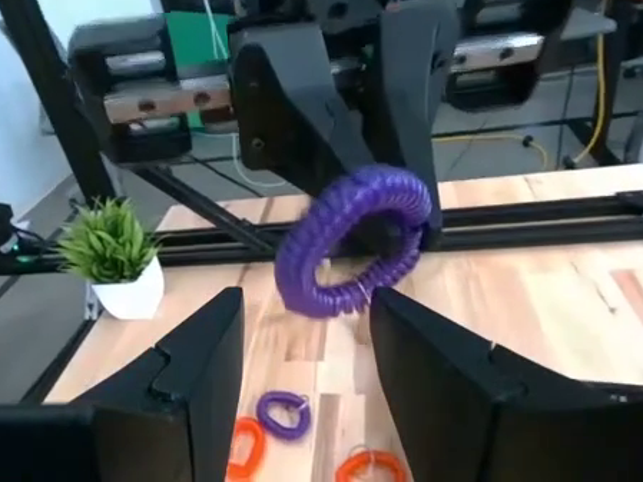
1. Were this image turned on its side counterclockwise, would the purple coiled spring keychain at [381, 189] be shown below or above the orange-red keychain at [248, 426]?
Above.
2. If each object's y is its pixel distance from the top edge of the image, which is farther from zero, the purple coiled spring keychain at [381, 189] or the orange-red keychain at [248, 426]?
The orange-red keychain.
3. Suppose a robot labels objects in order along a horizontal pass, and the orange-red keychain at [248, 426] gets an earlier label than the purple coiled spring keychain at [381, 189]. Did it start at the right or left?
Left.
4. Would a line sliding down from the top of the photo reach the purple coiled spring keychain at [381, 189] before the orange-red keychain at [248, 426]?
Yes.
